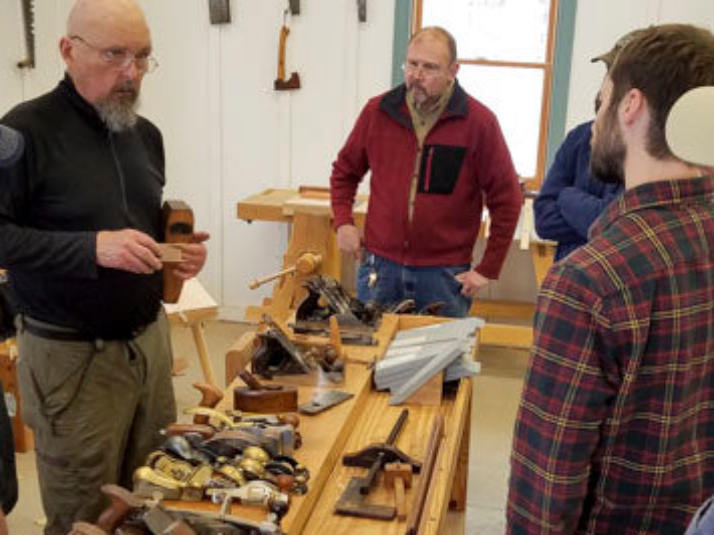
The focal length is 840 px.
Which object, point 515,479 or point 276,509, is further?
point 276,509

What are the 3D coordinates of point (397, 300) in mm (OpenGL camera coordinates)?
(180, -146, -3696)

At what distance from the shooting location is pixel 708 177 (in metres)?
1.36

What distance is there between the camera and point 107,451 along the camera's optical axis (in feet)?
8.13

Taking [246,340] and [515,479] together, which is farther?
[246,340]

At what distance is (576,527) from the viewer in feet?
4.68

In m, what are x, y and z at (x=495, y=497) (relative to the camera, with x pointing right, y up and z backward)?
(0.61, -1.01, -3.62)

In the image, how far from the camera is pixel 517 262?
5.49m

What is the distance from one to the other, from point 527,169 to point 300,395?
11.4 feet

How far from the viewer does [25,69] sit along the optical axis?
531cm

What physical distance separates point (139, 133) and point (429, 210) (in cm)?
133

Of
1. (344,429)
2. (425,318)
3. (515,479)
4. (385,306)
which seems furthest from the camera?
(385,306)

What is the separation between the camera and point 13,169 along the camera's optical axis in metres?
2.33

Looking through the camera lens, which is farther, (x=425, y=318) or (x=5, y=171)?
(x=425, y=318)

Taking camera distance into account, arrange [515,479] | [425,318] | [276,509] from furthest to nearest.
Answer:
[425,318]
[276,509]
[515,479]

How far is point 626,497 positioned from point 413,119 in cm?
239

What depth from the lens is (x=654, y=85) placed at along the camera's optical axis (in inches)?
55.3

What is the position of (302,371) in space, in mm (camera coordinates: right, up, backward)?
(-152, -297, -2430)

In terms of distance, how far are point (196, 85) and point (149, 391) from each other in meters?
3.34

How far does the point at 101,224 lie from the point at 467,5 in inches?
137

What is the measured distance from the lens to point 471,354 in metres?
2.62

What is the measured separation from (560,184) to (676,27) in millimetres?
1682

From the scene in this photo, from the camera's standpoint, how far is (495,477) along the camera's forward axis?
3.80 meters
